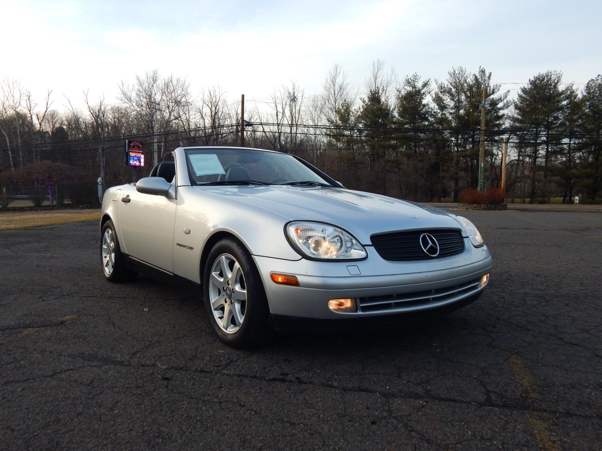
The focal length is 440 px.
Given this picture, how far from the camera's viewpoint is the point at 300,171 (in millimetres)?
4547

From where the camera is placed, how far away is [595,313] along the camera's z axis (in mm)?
3867

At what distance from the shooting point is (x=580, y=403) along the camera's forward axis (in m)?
2.23

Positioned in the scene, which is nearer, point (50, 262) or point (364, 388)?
point (364, 388)

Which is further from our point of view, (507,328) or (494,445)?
(507,328)

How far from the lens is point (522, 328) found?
11.3 feet

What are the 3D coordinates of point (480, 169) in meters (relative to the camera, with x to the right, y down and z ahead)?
(12.69, -3.95, 31.44)

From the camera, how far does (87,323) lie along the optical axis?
3.58 meters

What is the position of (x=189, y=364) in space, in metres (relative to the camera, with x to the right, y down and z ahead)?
(-0.68, 0.85, 2.73)

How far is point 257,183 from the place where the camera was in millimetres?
3951

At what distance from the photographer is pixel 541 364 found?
2.74 m

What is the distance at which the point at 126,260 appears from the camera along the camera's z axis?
4.59 m

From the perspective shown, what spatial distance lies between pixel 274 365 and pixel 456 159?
153 ft

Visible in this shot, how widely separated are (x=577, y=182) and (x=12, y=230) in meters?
49.3

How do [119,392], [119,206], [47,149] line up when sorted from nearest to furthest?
[119,392]
[119,206]
[47,149]

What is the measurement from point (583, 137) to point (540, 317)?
48864 millimetres

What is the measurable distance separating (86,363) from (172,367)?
0.55m

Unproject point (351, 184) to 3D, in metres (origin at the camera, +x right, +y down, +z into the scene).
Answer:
(4.95, -4.00, 43.56)

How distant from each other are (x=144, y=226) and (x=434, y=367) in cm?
282

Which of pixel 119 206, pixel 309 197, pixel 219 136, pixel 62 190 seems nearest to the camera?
pixel 309 197

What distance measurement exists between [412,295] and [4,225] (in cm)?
1439

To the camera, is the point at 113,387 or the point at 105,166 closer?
the point at 113,387

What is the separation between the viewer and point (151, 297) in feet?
14.5
